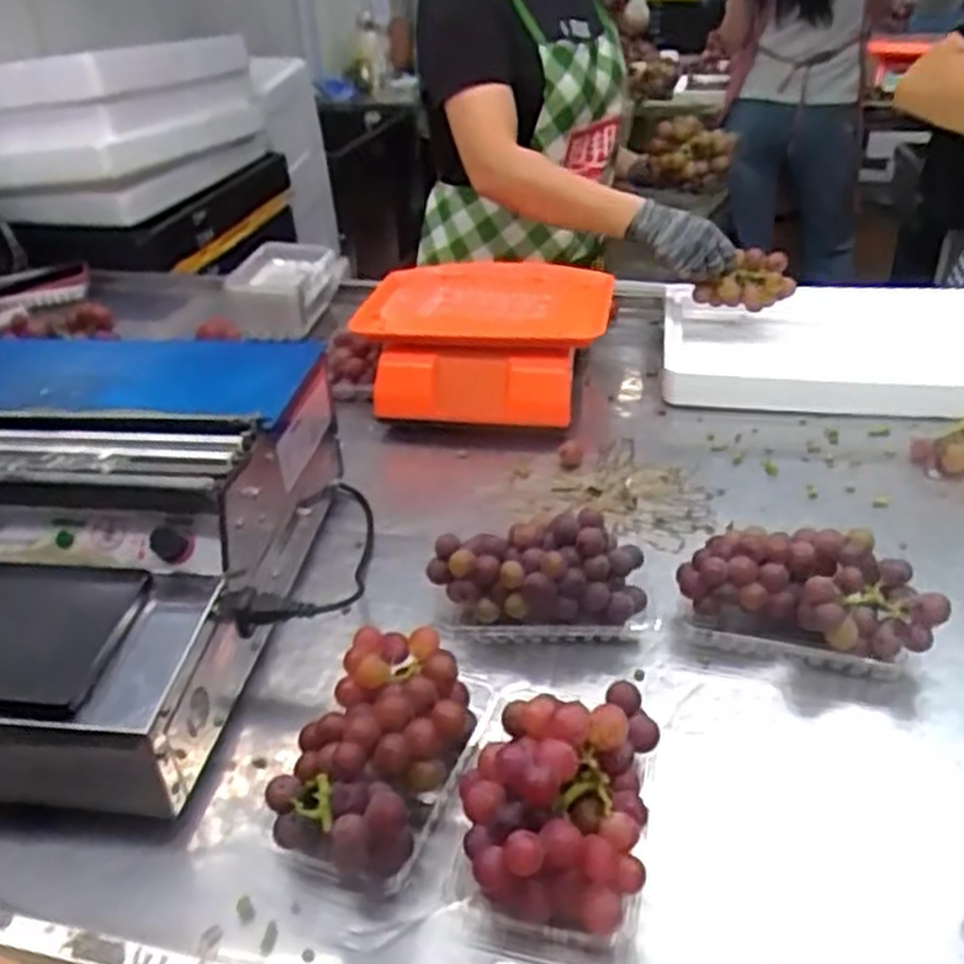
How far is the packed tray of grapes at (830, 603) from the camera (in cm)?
71.6
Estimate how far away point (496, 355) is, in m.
1.108
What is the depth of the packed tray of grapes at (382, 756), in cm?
61.0
